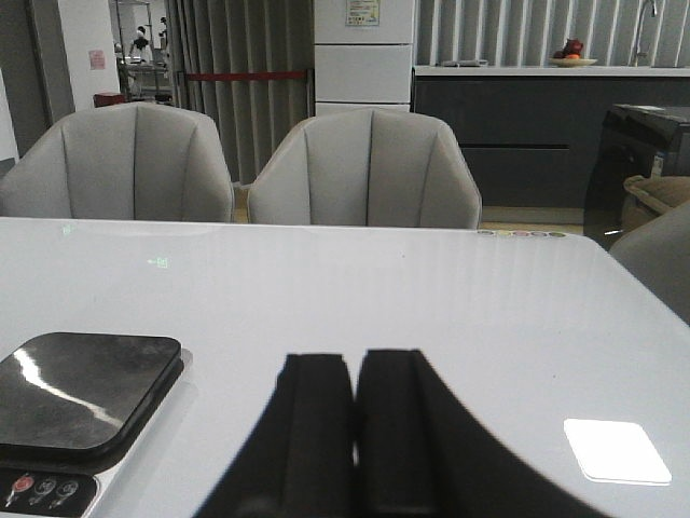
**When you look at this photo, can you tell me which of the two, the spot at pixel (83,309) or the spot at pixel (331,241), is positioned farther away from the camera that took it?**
The spot at pixel (331,241) is further.

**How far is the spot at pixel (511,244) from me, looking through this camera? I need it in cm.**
The camera is 80.2 cm from the spot at pixel (511,244).

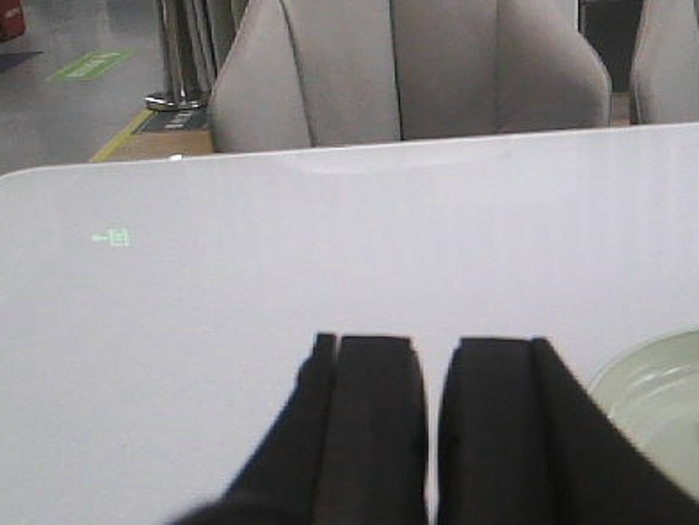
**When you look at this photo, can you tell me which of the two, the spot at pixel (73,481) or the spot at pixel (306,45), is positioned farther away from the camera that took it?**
The spot at pixel (306,45) is further.

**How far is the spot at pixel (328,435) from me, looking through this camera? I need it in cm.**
The camera is 9.1 cm from the spot at pixel (328,435).

